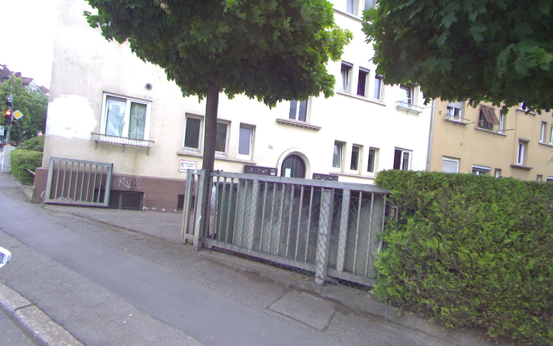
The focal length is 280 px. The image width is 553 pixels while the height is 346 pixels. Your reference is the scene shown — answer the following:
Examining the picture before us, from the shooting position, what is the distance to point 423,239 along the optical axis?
2.81 m

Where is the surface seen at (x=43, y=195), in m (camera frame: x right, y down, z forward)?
(-5.80, 0.36, 7.05)

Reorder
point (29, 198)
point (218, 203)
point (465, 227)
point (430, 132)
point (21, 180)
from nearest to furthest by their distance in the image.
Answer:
point (465, 227)
point (218, 203)
point (29, 198)
point (21, 180)
point (430, 132)

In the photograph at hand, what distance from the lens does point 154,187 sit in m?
8.13

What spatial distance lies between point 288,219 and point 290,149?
626 centimetres

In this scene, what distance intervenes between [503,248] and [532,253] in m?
0.19

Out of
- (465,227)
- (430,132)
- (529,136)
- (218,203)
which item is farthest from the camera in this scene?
(529,136)

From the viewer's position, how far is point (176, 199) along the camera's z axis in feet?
27.5

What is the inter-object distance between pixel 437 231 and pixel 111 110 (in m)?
8.33

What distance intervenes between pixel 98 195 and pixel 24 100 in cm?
5934

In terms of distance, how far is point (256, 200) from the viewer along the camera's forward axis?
4.00m

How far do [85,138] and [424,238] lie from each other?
8.17 meters

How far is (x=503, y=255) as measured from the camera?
2.44 meters

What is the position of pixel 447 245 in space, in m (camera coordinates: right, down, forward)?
(1.57, 0.57, 2.64)

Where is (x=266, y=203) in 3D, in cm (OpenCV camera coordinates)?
(-15, 30, 395)

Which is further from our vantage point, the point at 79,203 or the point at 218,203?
the point at 79,203

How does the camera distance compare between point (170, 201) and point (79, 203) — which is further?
point (170, 201)

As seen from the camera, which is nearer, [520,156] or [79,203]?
[79,203]

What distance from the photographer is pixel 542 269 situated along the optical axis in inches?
90.7

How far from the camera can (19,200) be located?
7.04 metres

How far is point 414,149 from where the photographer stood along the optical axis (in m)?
12.6

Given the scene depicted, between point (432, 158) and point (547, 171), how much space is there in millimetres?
9057

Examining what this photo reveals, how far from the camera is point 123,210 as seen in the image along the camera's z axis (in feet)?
25.3
